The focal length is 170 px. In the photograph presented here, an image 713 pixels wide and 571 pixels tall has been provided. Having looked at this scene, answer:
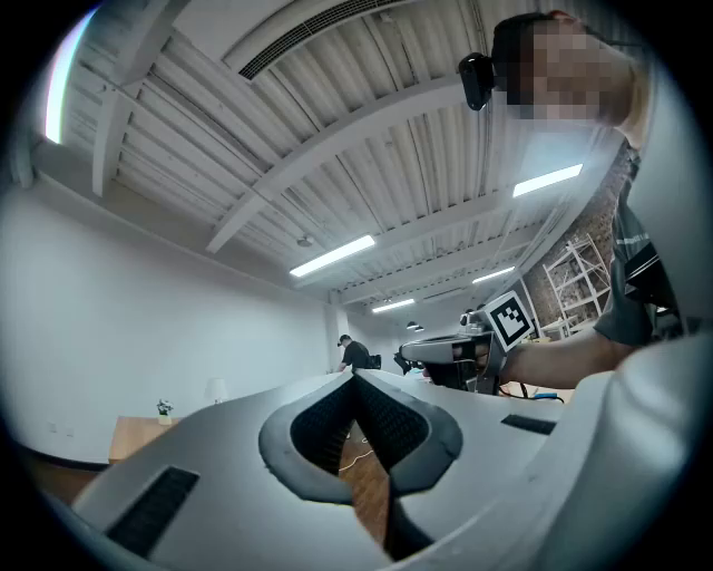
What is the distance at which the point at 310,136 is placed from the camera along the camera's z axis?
95.4 cm

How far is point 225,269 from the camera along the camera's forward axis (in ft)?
5.624

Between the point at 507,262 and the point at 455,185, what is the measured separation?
124.17 inches

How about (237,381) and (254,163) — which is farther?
(237,381)

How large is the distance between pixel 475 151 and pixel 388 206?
3.329 ft

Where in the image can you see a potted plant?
[165, 412]

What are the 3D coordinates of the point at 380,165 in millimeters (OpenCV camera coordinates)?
(199, -970, 1242)

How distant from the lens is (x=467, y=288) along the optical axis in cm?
377.2

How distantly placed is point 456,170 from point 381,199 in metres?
0.795

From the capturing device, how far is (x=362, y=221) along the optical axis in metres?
1.833

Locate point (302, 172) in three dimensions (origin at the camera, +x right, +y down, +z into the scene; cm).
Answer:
(-37.2, -74.2, 100.1)

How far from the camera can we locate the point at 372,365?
201.2 centimetres

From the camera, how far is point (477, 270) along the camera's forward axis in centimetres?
349.6

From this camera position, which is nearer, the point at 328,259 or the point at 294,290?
the point at 328,259

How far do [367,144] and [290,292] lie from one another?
7.403ft

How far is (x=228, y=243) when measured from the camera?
171.8 cm

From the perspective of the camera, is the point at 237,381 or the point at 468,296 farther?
the point at 468,296

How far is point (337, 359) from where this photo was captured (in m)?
2.892
